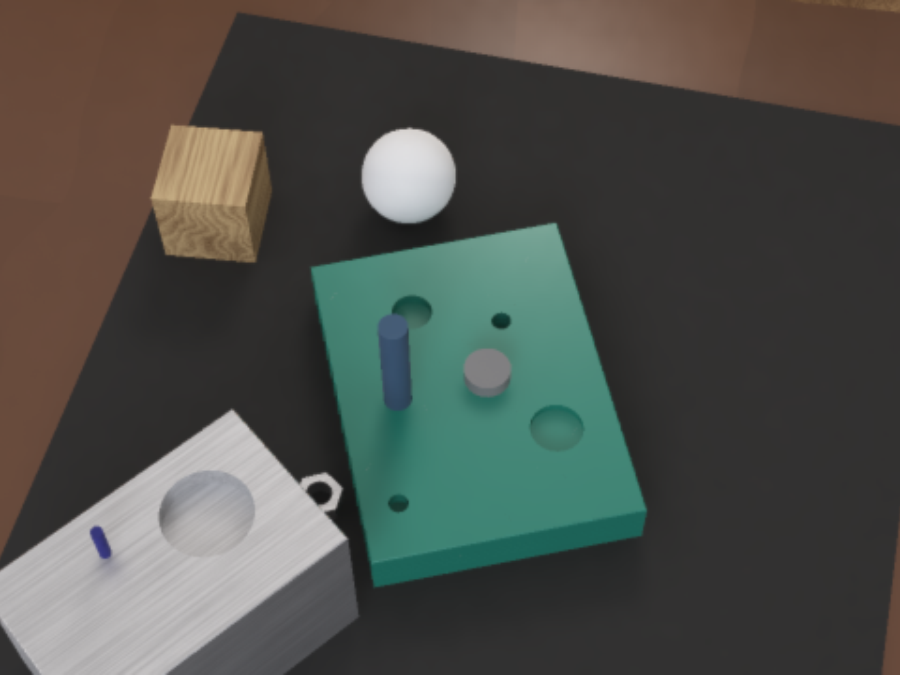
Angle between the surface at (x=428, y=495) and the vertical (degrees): 90
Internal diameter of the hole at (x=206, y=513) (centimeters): 3.3
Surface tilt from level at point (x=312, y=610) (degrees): 90
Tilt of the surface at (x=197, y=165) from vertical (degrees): 90
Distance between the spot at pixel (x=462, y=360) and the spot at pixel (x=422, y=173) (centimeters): 8.5
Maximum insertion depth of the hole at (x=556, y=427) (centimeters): 0.4
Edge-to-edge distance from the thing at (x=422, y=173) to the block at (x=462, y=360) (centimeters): 1.9
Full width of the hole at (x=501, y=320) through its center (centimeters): 0.8
